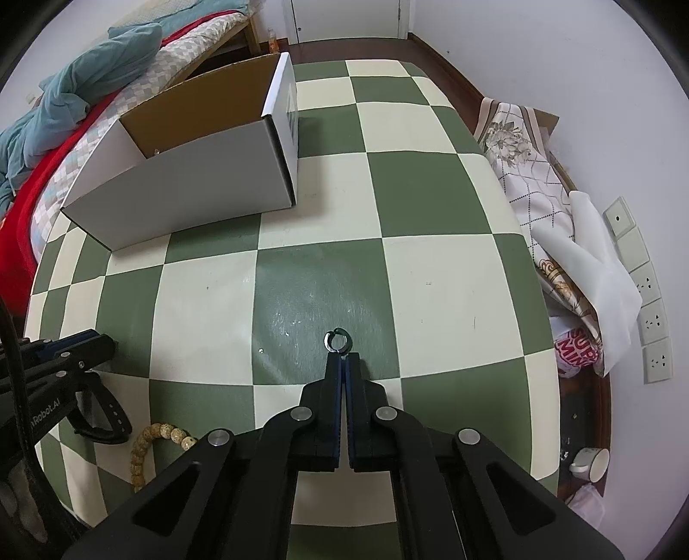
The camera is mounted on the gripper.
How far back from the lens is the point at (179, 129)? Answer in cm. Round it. About 19 centimeters.
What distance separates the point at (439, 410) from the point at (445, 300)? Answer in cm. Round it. 6 centimeters or so.
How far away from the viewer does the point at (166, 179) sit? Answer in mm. Its depth is about 120 millimeters.
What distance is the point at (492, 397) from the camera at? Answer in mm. About 119 millimeters.
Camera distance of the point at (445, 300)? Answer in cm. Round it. It's roughly 14 centimeters from the lens.
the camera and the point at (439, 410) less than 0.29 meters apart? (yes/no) yes
